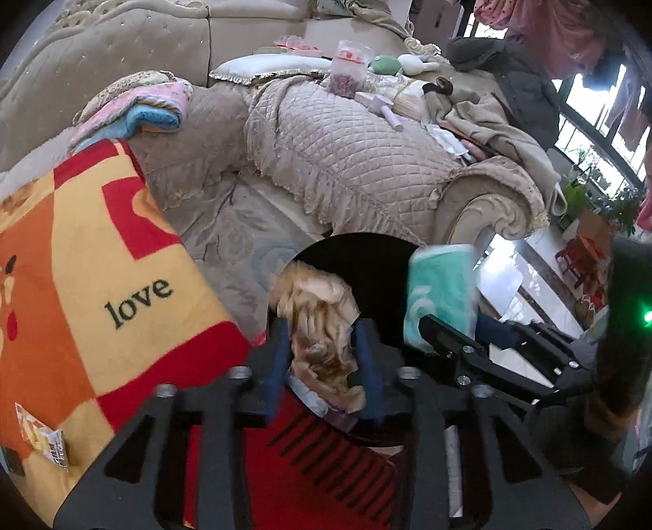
How far away from the viewer does point <197, 201> sit?
(1) 383 mm
(2) 604 mm
(3) 952 mm
Answer:
(3) 952 mm
how far is point <360, 191> from point <310, 89> in real life
(1) 590 mm
(2) 1790 mm
(3) 3117 mm
(4) 1028 mm
Answer:
(1) 590 mm
From the camera's point of view, is point <142, 278> more than 400 mm away?
(1) No
(2) Yes
Answer:
(1) No
How far is point <262, 247> to point <350, 132>?
(1) 1001 mm
(2) 485 mm
Answer:
(2) 485 mm
Which sits in front relative to the camera, point <310, 89> or point <165, 131>?
(1) point <310, 89>
(2) point <165, 131>
Answer:
(2) point <165, 131>
Determine whether point <350, 132> is located at a distance greater than 1000 mm from the camera.
(1) Yes
(2) No
Answer:
(2) No
How far is point <360, 191> from me, looking through this camera?
(1) 699 mm
(2) 1440 mm
Answer:
(1) 699 mm
Depth to point <262, 247>, please.
(1) 868 mm
(2) 1407 mm
(3) 330 mm
(4) 535 mm
Answer:
(1) 868 mm
